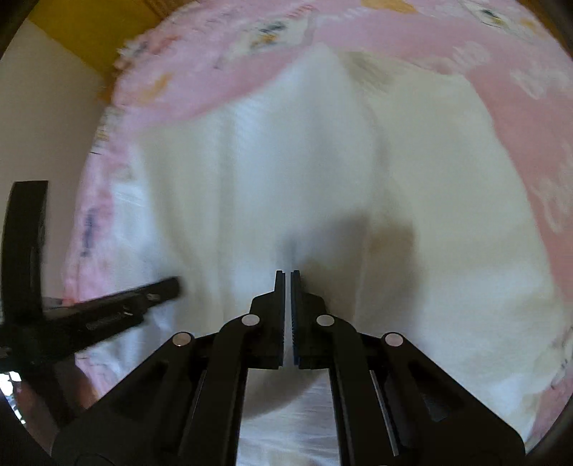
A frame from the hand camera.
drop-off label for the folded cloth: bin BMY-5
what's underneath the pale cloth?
a pink floral covering
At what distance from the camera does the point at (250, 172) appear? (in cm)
18.7
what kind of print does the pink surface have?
a floral print
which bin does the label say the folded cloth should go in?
it should go in bin BMY-5.
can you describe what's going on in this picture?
a black gripper is reaching over a rumpled piece of white or cream fabric. the fabric is lying in loose folds on a surface with a pink flowery print. another black mechanical part pokes in from the left side.
